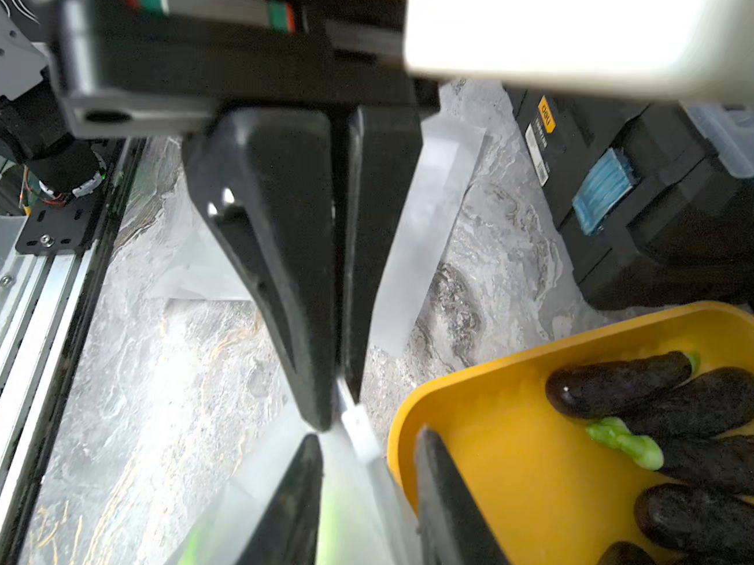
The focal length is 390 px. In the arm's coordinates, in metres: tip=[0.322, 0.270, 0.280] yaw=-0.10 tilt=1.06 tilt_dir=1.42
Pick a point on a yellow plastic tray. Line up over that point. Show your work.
Yellow plastic tray: at (554, 488)
Going straight down, the gripper lands at: (375, 456)
Gap right in the image ≈ 0.172 m
Gap up in the image ≈ 0.007 m (measured parallel to the ground, though from here the point appears below the landing spot)
Image right, in the arm's axes = (cos(yaw), sin(yaw)) = (cos(-0.10), sin(-0.10)) = (0.995, -0.100)
Image up, in the arm's axes = (-sin(yaw), cos(yaw)) = (0.100, 0.995)
Move = gap right × image right + gap up × image up = 0.172 × (0.995, -0.100) + 0.007 × (0.100, 0.995) = (0.172, -0.010) m
Target = tip + move = (0.322, 0.270) + (0.172, -0.010) = (0.494, 0.260) m
Distance to move = √(0.172² + (-0.010)²) = 0.172 m
Lined up before moving (within 0.02 m)? 0.172 ≥ 0.02, so no
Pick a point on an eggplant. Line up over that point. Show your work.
Eggplant: at (693, 519)
Going straight down, the gripper lands at: (375, 456)
Gap right in the image ≈ 0.252 m
Gap up in the image ≈ -0.012 m
Image right, in the arm's axes = (cos(yaw), sin(yaw)) = (cos(-0.10), sin(-0.10)) = (0.995, -0.100)
Image up, in the arm's axes = (-sin(yaw), cos(yaw)) = (0.100, 0.995)
Move = gap right × image right + gap up × image up = 0.252 × (0.995, -0.100) + (-0.012) × (0.100, 0.995) = (0.250, -0.037) m
Target = tip + move = (0.322, 0.270) + (0.250, -0.037) = (0.572, 0.233) m
Distance to move = √(0.250² + (-0.037)²) = 0.253 m
Lined up before moving (within 0.02 m)? 0.253 ≥ 0.02, so no
